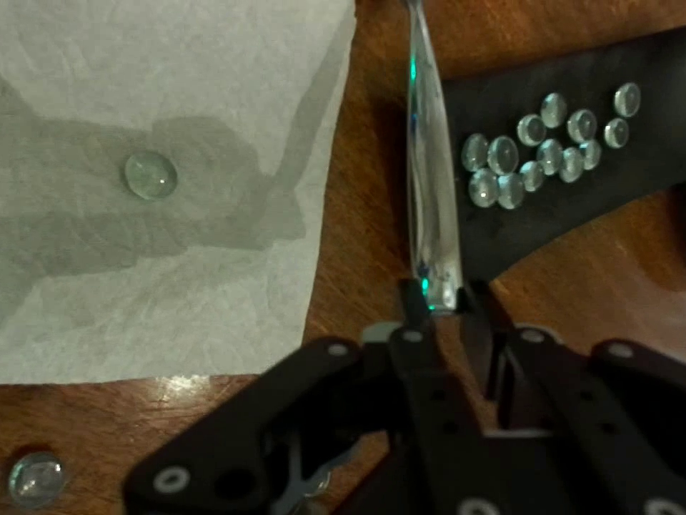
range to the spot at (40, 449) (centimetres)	18
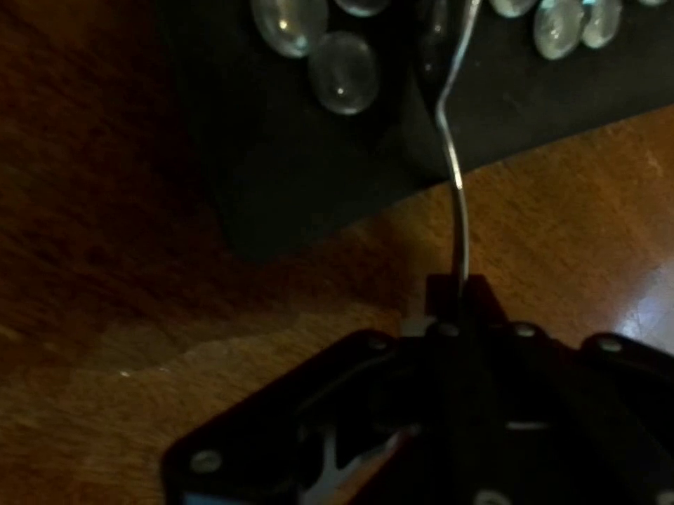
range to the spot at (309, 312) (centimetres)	16
